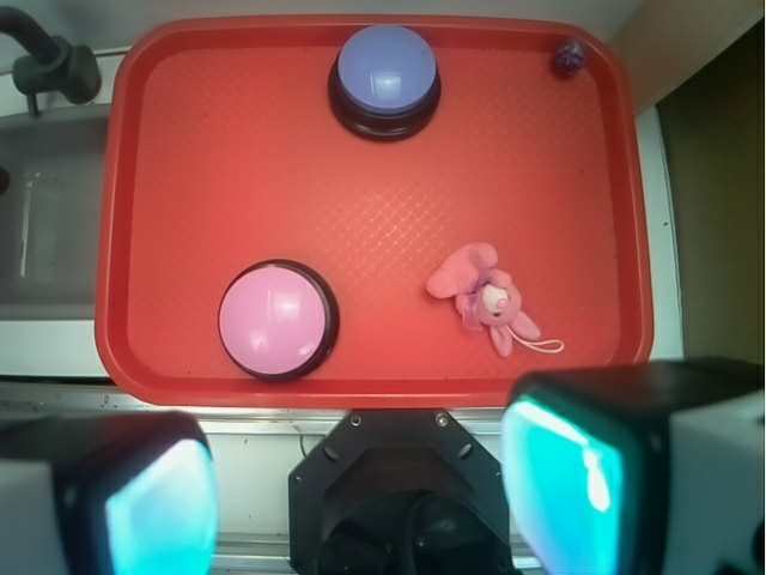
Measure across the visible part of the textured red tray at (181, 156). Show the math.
Actual span ~ 41.0 cm
Edge pixels: (102, 212), (643, 212)
Span in the image = 643 - 102 = 541 px
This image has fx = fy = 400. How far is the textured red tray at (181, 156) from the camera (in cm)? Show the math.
Depth = focal length * actual span / span in the image = 400 * 41.0 / 541 = 30.3 cm
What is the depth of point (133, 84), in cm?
30.1
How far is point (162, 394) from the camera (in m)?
0.274
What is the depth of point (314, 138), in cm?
30.5
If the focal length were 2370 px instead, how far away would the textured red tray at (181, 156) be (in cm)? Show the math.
Depth = focal length * actual span / span in the image = 2370 * 41.0 / 541 = 179.6 cm
